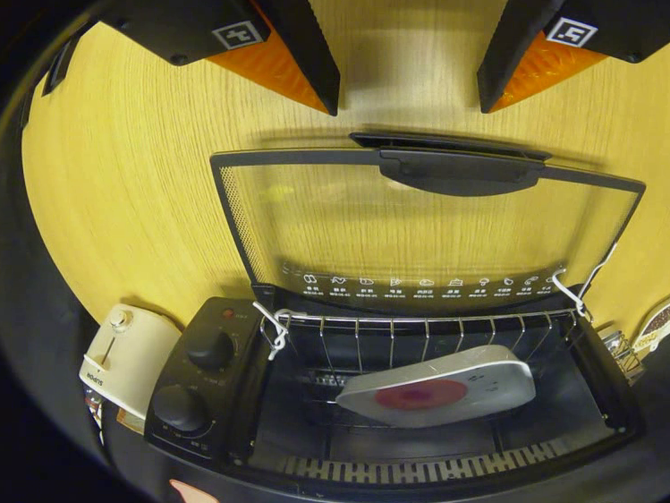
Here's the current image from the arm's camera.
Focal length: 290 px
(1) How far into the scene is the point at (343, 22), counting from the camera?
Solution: 11.2 cm
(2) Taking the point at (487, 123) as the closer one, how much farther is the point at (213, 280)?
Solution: 13.3 cm
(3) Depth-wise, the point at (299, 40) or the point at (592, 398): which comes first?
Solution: The point at (299, 40)
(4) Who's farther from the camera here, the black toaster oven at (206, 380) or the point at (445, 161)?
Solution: The black toaster oven at (206, 380)
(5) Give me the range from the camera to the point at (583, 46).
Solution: 4.2 cm
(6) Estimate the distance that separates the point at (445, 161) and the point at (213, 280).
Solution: 24.2 cm
